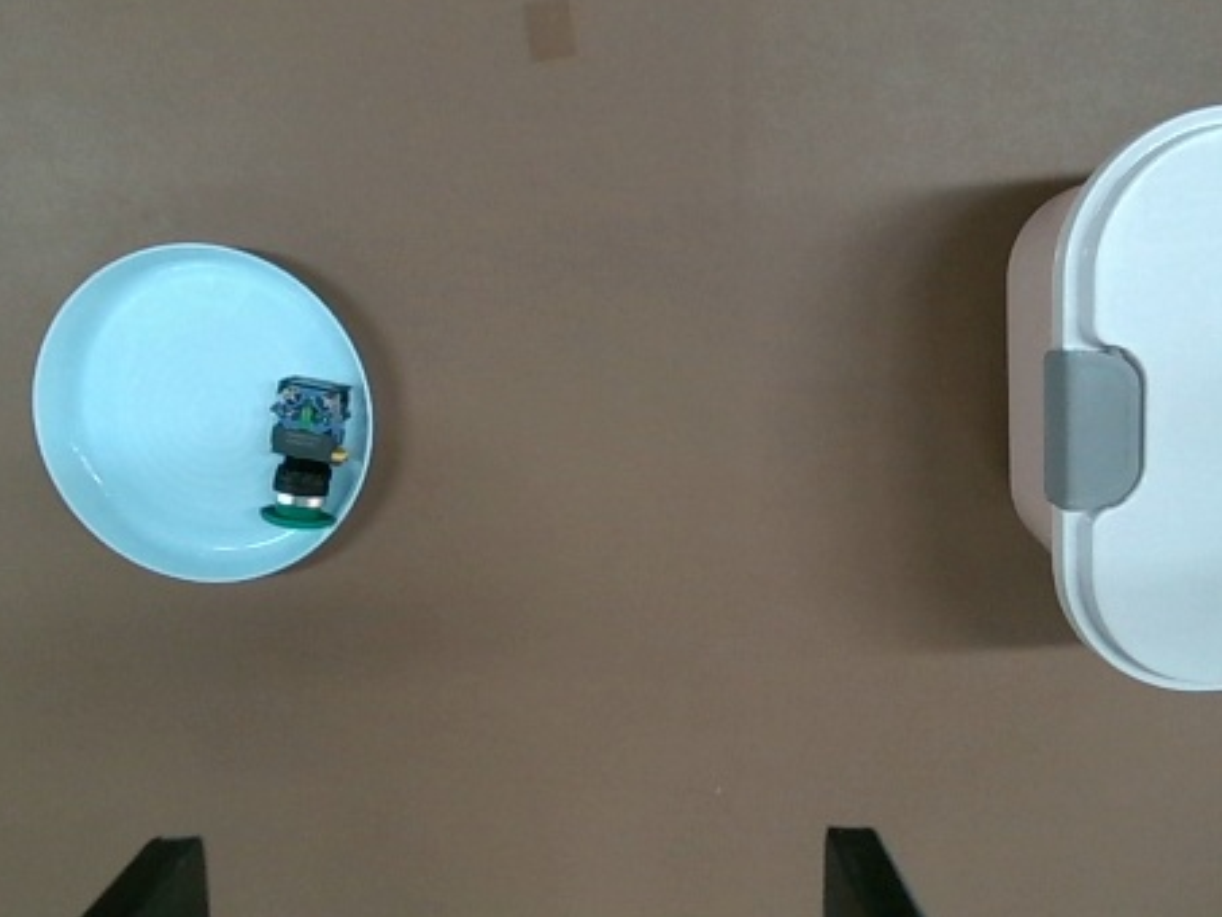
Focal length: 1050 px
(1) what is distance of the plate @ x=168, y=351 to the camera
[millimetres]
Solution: 569
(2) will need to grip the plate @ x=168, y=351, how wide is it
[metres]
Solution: 0.184
